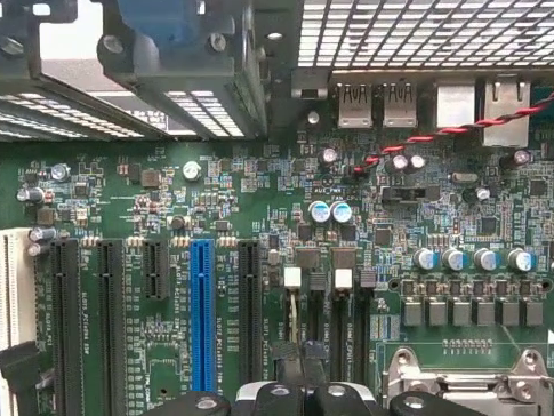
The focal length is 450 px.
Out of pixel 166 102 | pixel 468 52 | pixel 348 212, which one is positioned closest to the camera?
pixel 166 102

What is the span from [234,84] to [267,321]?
12.7 centimetres

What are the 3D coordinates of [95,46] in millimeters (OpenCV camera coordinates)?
(-36, -32, 89)

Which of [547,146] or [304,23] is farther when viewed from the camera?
[547,146]

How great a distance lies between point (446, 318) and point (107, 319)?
147 millimetres

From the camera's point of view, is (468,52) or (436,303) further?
(436,303)

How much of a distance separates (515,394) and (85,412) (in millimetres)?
192

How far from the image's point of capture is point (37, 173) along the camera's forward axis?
7.82 inches

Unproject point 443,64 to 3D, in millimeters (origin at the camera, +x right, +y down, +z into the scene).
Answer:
(57, -49, 153)

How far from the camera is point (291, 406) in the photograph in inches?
3.91

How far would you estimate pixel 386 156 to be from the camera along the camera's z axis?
0.636 feet

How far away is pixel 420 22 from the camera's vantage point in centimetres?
11.6

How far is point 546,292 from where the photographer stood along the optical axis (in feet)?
0.64

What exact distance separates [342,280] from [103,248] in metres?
0.10

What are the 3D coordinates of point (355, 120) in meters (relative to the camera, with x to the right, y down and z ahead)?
(0.031, -0.035, 0.178)

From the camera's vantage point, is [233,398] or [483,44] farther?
[233,398]

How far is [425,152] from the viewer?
19.4 centimetres

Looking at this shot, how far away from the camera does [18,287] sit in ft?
0.61

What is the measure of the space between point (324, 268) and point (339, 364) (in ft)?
0.14

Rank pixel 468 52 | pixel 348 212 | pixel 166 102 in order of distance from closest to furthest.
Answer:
1. pixel 166 102
2. pixel 468 52
3. pixel 348 212

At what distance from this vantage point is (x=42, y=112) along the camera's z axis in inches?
5.03

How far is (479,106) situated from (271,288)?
11.1 centimetres

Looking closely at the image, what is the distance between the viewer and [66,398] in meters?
0.20
